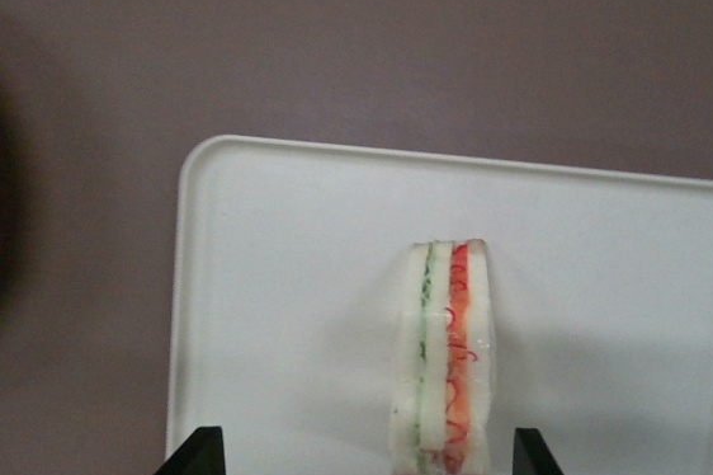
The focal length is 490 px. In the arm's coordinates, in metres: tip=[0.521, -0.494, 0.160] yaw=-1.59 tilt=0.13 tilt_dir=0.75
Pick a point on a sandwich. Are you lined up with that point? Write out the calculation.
Sandwich: pixel (440, 360)
Spot straight below the gripper: (404, 359)
Error right in the image ≈ 0.020 m
Error up in the image ≈ 0.000 m
Image right, in the arm's axes = (cos(yaw), sin(yaw)) = (cos(-1.59), sin(-1.59)) = (-0.019, -1.000)
Image up, in the arm's axes = (-sin(yaw), cos(yaw)) = (1.000, -0.019)
Move = error right × image right + error up × image up = 0.020 × (-0.019, -1.000) + 0.000 × (1.000, -0.019) = (0.000, -0.020) m
Goal = tip + move = (0.521, -0.494) + (0.000, -0.020) = (0.521, -0.514) m
Distance to move = √(0.000² + (-0.020)²) = 0.02000 m
Lined up (within 0.02 m)? 0.02000 ≥ 0.02, so no
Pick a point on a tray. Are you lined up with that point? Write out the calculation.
Tray: pixel (279, 285)
Spot straight below the gripper: (404, 359)
Error right in the image ≈ -0.089 m
Error up in the image ≈ 0.036 m
Image right, in the arm's axes = (cos(yaw), sin(yaw)) = (cos(-1.59), sin(-1.59)) = (-0.019, -1.000)
Image up, in the arm's axes = (-sin(yaw), cos(yaw)) = (1.000, -0.019)
Move = error right × image right + error up × image up = -0.089 × (-0.019, -1.000) + 0.036 × (1.000, -0.019) = (0.038, 0.088) m
Goal = tip + move = (0.521, -0.494) + (0.038, 0.088) = (0.559, -0.406) m
Distance to move = √(0.038² + 0.088²) = 0.096 m
Lined up (within 0.02 m)? 0.096 ≥ 0.02, so no
